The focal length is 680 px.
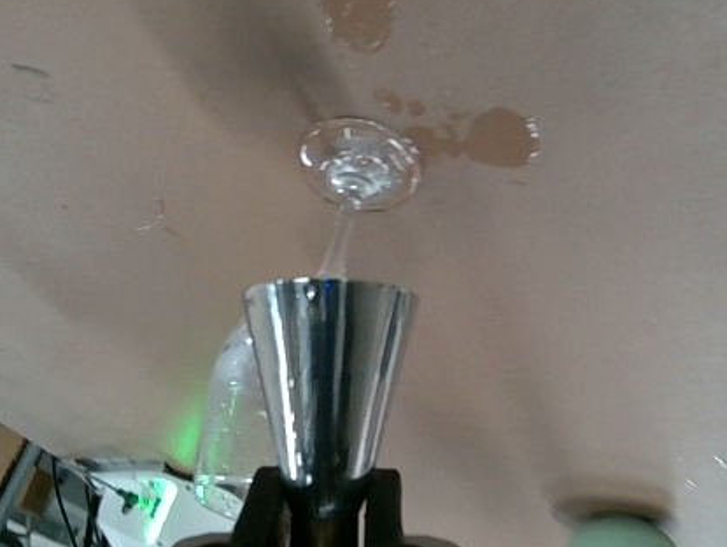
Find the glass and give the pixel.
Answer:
[359,165]

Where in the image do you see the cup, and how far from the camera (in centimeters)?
[328, 367], 13.5 centimeters

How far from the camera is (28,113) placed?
39.7 centimetres

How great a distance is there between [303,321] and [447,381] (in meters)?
0.45

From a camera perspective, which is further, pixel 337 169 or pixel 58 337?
pixel 58 337

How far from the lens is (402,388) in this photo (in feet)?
1.95

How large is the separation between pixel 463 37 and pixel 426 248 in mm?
155

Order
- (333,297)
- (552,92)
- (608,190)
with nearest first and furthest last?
(333,297)
(552,92)
(608,190)

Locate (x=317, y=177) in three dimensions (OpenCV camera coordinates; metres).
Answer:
(-0.026, -0.056, 0.397)

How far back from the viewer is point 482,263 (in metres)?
0.43

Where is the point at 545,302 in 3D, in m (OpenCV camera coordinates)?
(0.123, 0.019, 0.456)

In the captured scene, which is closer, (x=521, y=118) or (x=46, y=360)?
(x=521, y=118)

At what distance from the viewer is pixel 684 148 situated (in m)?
0.33

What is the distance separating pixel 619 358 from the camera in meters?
0.49

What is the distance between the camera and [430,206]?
0.40m

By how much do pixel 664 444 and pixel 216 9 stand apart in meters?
0.51

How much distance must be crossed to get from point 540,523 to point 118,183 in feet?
2.12

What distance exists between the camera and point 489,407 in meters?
0.59

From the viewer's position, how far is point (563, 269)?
1.389ft
